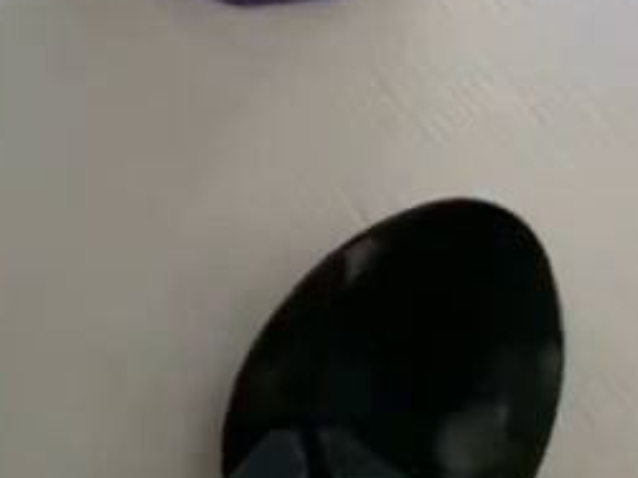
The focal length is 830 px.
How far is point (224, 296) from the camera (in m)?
0.129
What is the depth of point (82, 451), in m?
0.123
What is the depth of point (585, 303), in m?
0.133
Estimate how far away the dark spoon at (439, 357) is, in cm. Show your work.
Physical span ≈ 4.0 cm
Edges: (269, 318), (559, 385)
Apparent span = √((559 - 269)² + (385 - 318)²) = 298 px
Distance from the camera = focal length × physical span / apparent span = 830 × 4.0 / 298 = 11.1 cm
